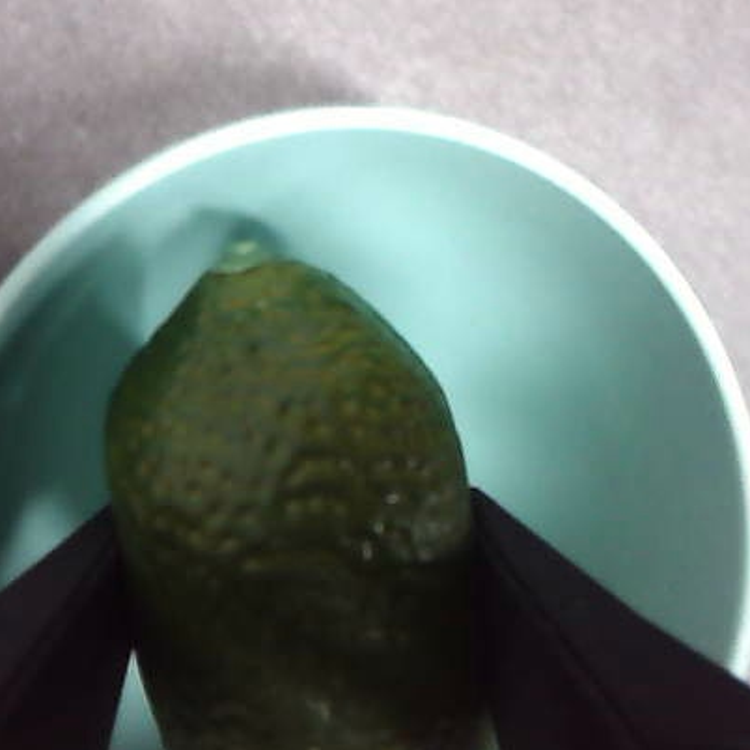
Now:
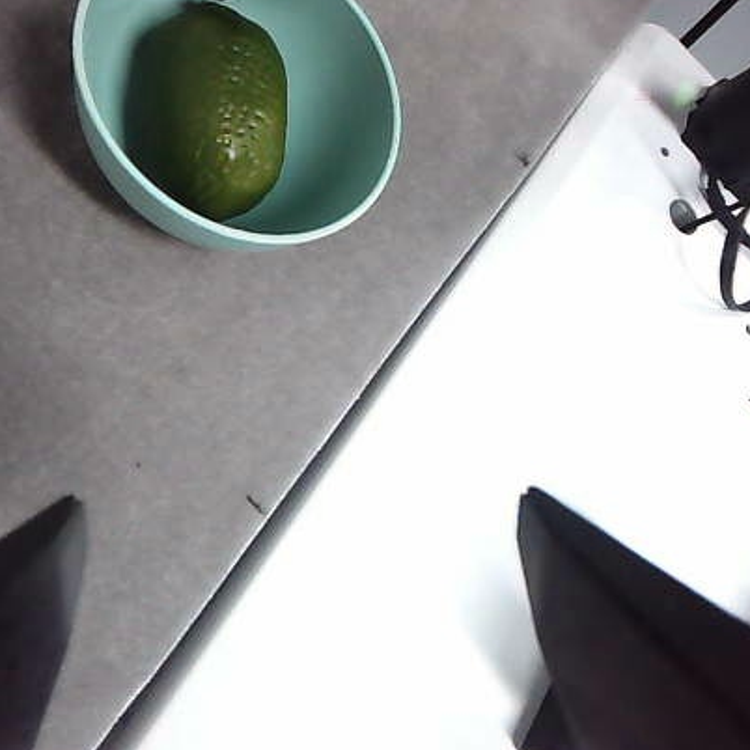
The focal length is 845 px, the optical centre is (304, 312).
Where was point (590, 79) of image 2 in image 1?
out of view
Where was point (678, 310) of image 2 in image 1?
out of view
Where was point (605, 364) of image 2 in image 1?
out of view
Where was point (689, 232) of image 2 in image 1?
out of view
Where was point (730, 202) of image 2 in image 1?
out of view
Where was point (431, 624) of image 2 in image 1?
out of view
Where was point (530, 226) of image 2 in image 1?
out of view
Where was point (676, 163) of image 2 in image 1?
out of view
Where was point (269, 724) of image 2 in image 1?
out of view
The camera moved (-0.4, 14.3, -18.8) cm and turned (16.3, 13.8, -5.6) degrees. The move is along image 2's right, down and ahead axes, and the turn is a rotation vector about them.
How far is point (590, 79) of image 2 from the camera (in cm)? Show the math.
Same point in image 1: out of view, so can't triangulate
Estimated depth ≈ 45.1 cm
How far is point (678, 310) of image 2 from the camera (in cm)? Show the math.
Same point in image 1: out of view, so can't triangulate
Estimated depth ≈ 43.3 cm
